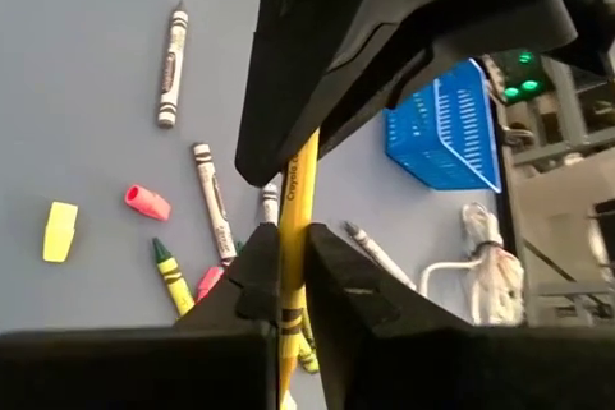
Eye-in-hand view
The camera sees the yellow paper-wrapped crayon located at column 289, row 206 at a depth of 10 centimetres.
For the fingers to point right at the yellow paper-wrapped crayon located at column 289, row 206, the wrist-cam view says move up.
